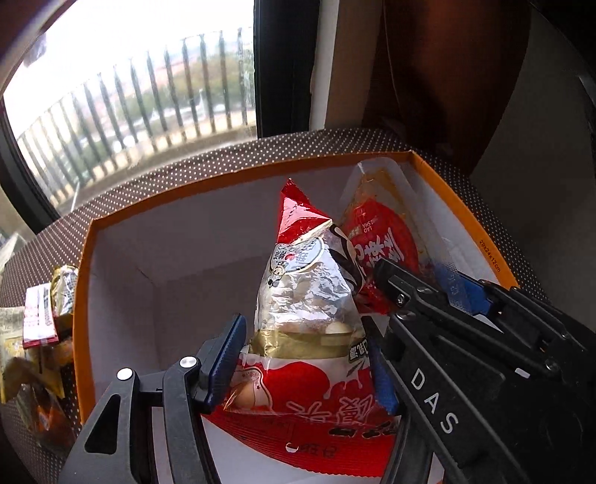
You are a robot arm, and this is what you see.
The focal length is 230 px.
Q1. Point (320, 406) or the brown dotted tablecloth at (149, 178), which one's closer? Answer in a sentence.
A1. The closer one is point (320, 406).

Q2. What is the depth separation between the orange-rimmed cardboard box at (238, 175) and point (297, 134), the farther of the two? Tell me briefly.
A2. Close to 0.251 metres.

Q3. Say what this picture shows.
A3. A black gripper holds a red and silver snack bag over an open white box with an orange rim, with another package in the box and more small packages beside it, near a window.

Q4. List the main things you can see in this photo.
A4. There are snack packages, an open box with an orange rim, a dotted cloth, black gripper fingers, and a window with a railing outside.

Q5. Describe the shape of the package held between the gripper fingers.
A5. It is a puffy, roughly triangular bag that narrows to a point at the top and widens toward the bottom.

